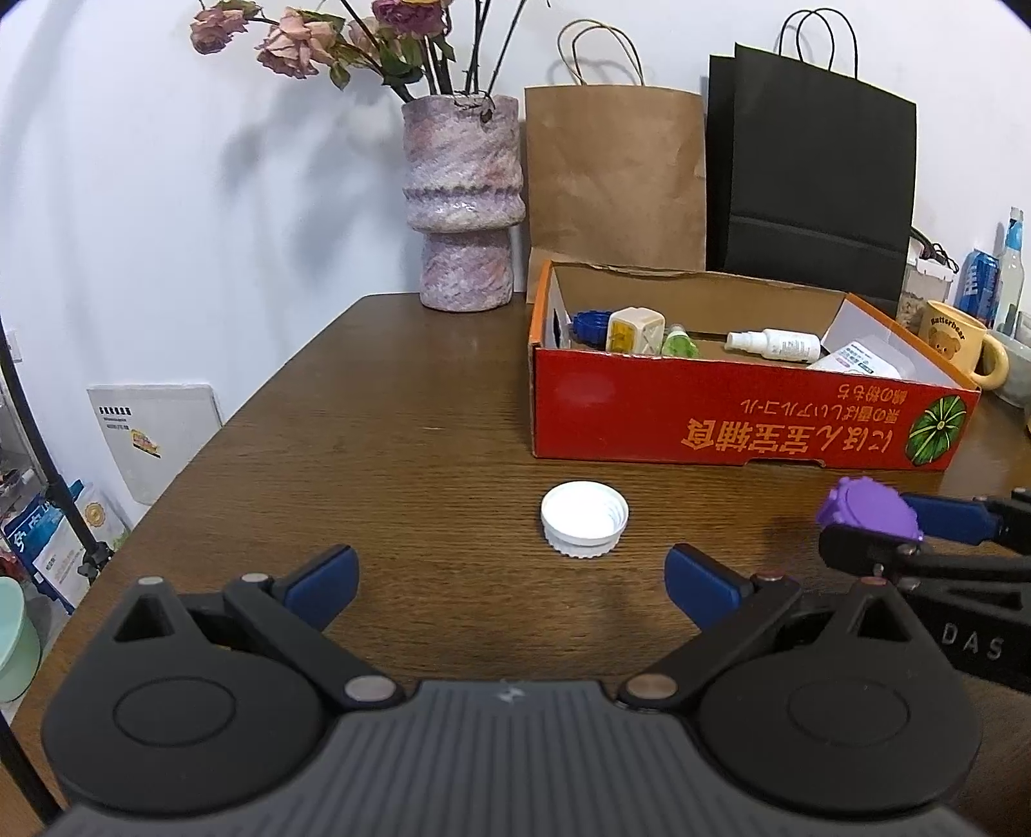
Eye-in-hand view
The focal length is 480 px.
How wide is the white screw cap where the fingers would close on it? Roughly is fine. Don't use digits.
four centimetres
Please compare the white screw cap and the brown paper bag located at (613, 173) and say which is nearer to the camera.
the white screw cap
ok so the cream case and the red cardboard box, which one is further away from the camera in this shot
the cream case
Straight-line distance, the white spray bottle located at (772, 345) to the pink vase located at (461, 206)? Roughly is fine. Don't use digits.
thirty-three centimetres
Work out how far the white screw cap located at (584, 519) is from the brown paper bag located at (613, 173). Roughly is fine. Don't use digits.
forty-two centimetres
